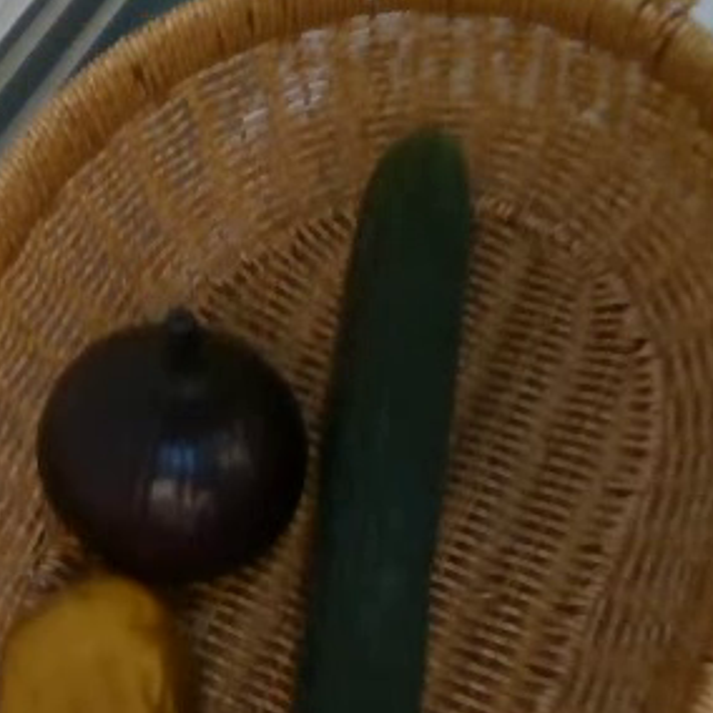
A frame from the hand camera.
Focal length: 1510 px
Nudging the basket at (661,322) so it sits further from the image's vertical centre line means moving it which way, right or left?
right
Say the dark purple onion is blown rightward. Does it drift toward the edge or the middle of the image?
the middle
From the camera's view, does putting your hand on the right side of the long dark green cucumber and pushing move the long dark green cucumber toward the dark purple onion?
yes
